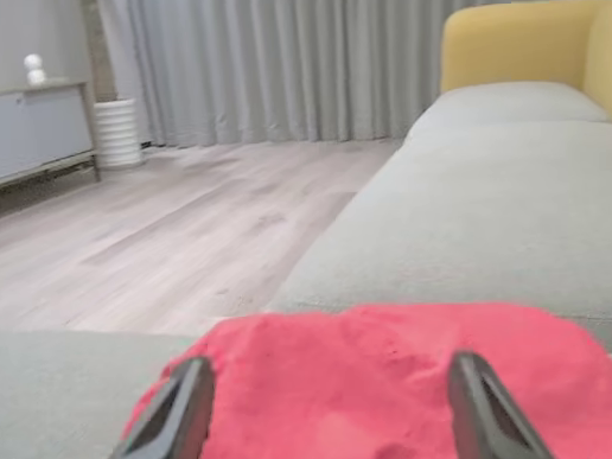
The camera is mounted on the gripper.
(1) Figure out the depth difference between pixel (553, 30) and the closer pixel (495, 182)
[feet] A rough figure will do.
Solution: 5 feet
(2) When you look at this photo, can you tell me which of the two, pixel (4, 231) or pixel (523, 310), is positioned farther away from the camera that took it?
Solution: Pixel (4, 231)
(3) Q: distance between pixel (4, 231) and pixel (572, 16) (feet)? A rough figure will do.
Solution: 8 feet
(4) Pixel (287, 231) vs pixel (204, 141): is the first one farther from the camera?
Solution: No
(5) How far off is pixel (495, 182) from pixel (204, 141) (feet)? A rough figure will do.
Solution: 11 feet
